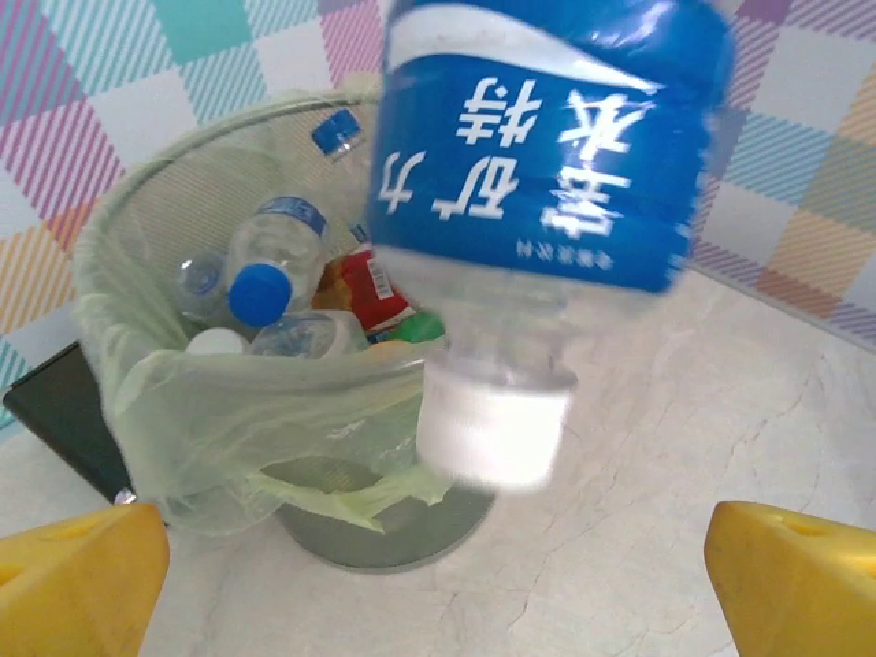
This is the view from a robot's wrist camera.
1. Which side would I find the bagged bin near (x=149, y=233) on relative to my fingers, left or right? Answer in a sentence.
Pretty sure it's left.
2. Could you work out how far sideways the hand needs to shift to line up with the bottle near (x=549, y=152)? Tell me briefly.
Estimate: 1.7 centimetres right.
3. Compute the distance along the gripper's forward axis from the finger tips to the bottle near (x=549, y=152). Answer in a sentence.
That'd be 1.6 centimetres.
